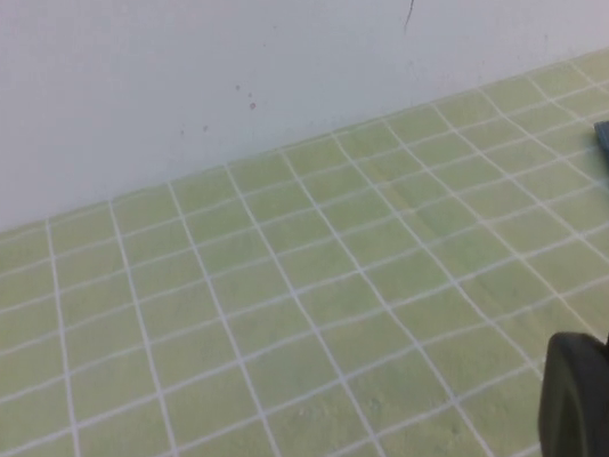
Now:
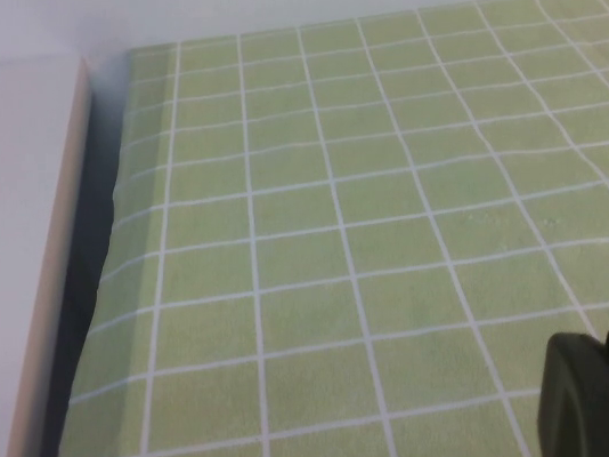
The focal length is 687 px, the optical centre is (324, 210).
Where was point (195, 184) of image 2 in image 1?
[14, 426]
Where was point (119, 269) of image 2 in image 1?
out of view
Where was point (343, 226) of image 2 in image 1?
[177, 450]
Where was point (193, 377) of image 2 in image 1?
out of view
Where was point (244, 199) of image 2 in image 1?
[69, 435]
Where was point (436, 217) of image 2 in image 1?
[268, 418]
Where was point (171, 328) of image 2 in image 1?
out of view
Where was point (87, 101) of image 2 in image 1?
out of view
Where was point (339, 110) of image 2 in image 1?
[161, 299]
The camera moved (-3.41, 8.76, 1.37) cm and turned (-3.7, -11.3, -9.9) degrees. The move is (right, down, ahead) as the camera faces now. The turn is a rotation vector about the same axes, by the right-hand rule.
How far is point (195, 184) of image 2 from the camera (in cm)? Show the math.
Same point in image 1: (14, 426)
Lens distortion: small
Without the rotation = (14, 426) rotated by (3.7, 11.3, 9.9) degrees = (143, 325)
Parallax in y = 325 - 184 = 141 px
Pixels from centre = 325 - 210 = 115 px
Depth = (focal length * move down - pixels from centre * move ahead) / parallax = (687 * 8.76 - 115 * 1.37) / 141 = (6018.12 - 157.55) / 141 = 5860.57 / 141 = 41.6 cm
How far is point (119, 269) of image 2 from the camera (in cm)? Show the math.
Same point in image 1: out of view, so can't triangulate
Depth by eye: about 37.1 cm
